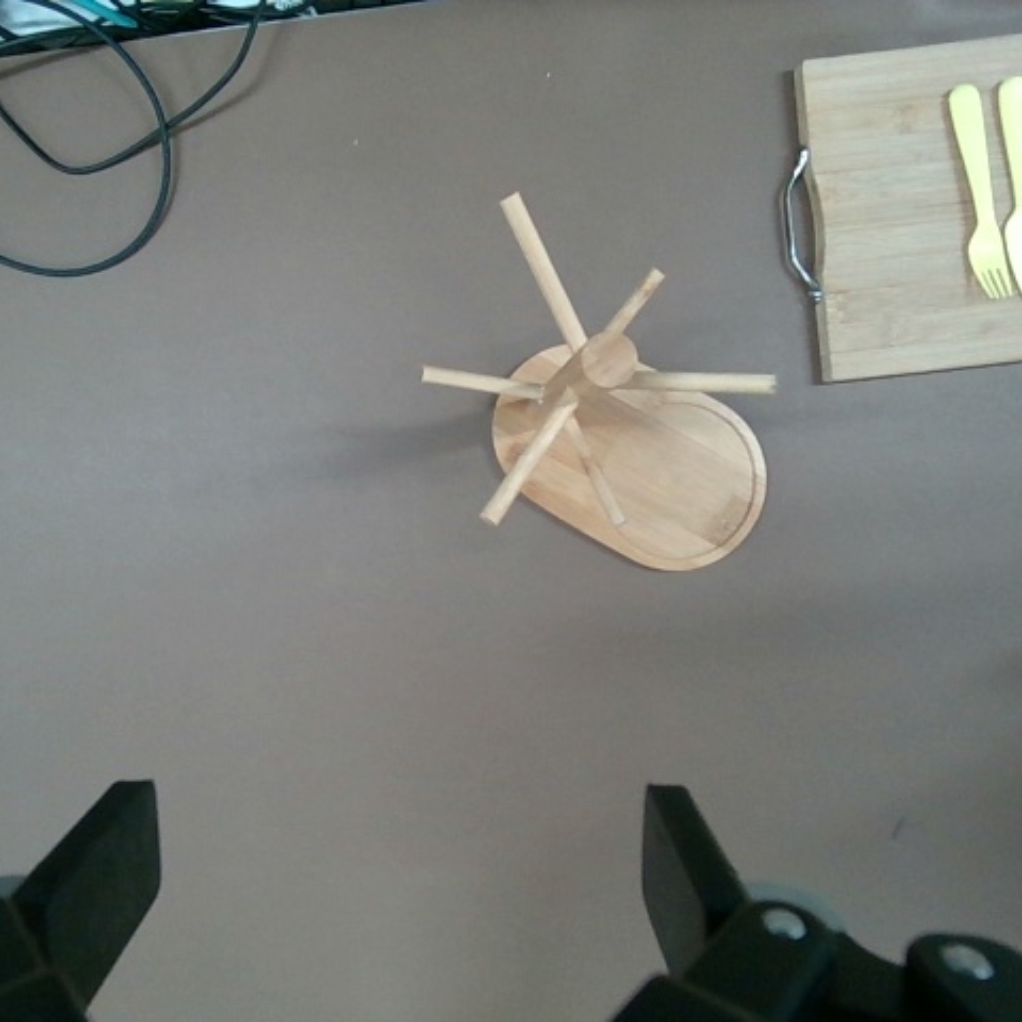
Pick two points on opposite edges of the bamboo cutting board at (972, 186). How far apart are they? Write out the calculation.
Real size ~ 23.6 cm
Opposite edges: (958, 44), (990, 362)
Size in the image = sqrt((990 - 958)**2 + (362 - 44)**2) = 320 px
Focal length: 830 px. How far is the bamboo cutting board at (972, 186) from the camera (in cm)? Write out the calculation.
Depth = focal length * real size / size in the image = 830 * 23.6 / 320 = 61.2 cm
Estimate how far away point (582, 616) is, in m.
0.647
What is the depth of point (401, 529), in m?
0.646
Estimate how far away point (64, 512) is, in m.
0.648
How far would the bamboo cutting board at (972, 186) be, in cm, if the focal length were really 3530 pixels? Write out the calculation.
Depth = focal length * real size / size in the image = 3530 * 23.6 / 320 = 260.3 cm
